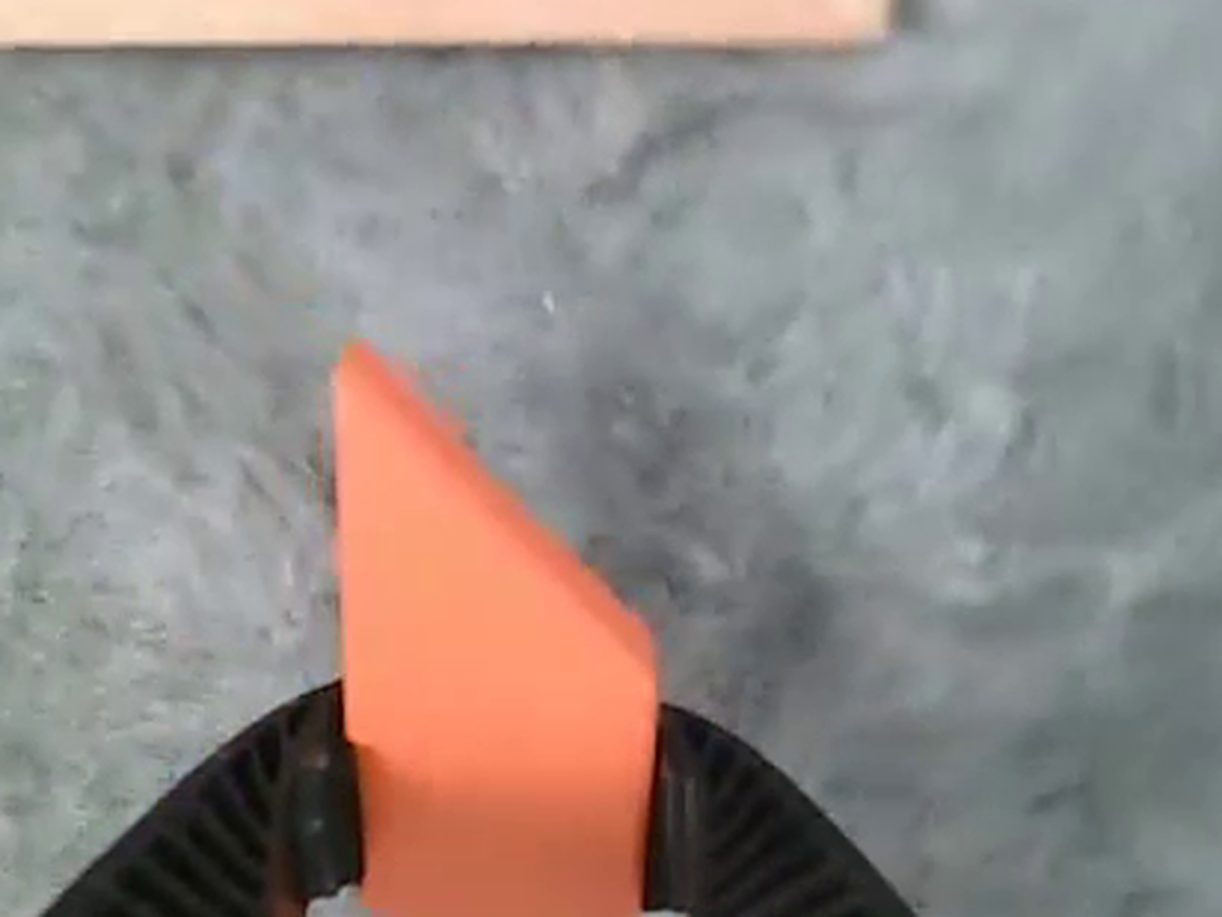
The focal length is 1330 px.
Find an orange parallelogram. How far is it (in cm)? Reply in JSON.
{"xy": [499, 678], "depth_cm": 11.6}
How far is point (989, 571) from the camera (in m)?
0.149
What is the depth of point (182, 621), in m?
0.149
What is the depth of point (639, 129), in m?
0.128
